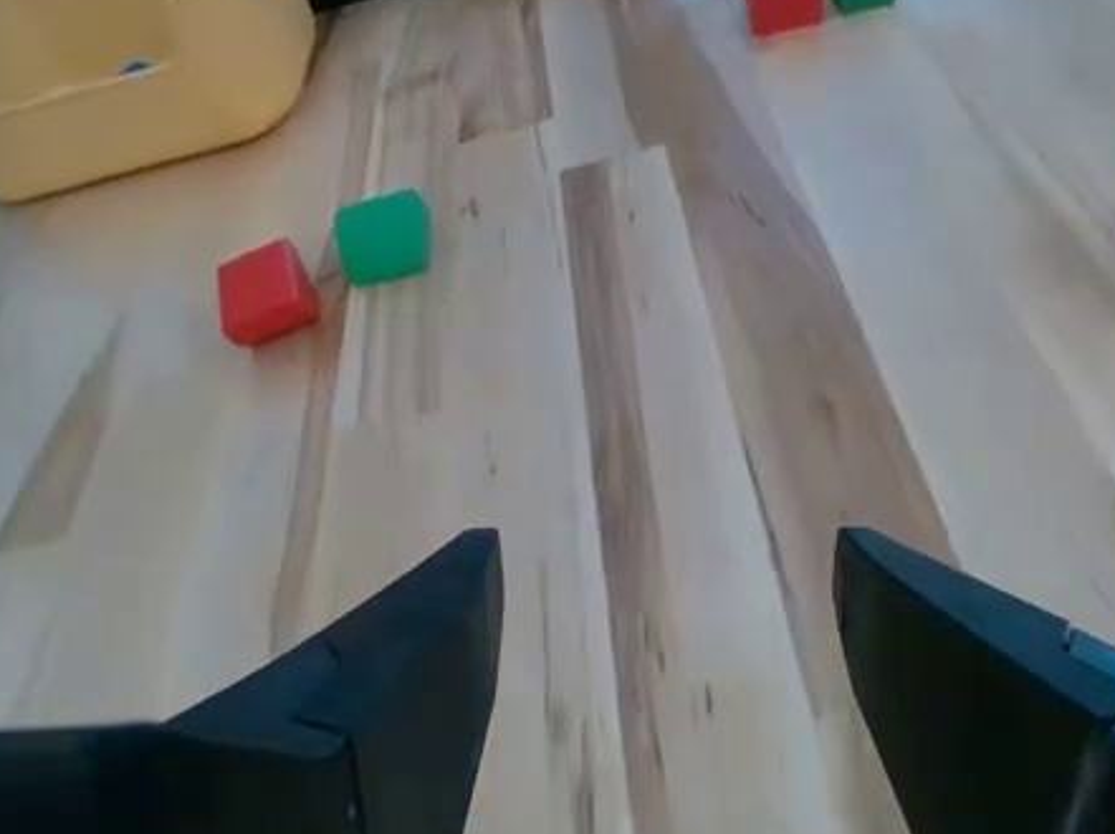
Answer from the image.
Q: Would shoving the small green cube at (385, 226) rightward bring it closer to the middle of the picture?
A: Yes.
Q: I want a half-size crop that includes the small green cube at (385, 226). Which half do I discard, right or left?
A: Right.
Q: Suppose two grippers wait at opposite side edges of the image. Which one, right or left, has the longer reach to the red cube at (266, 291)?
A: Right.
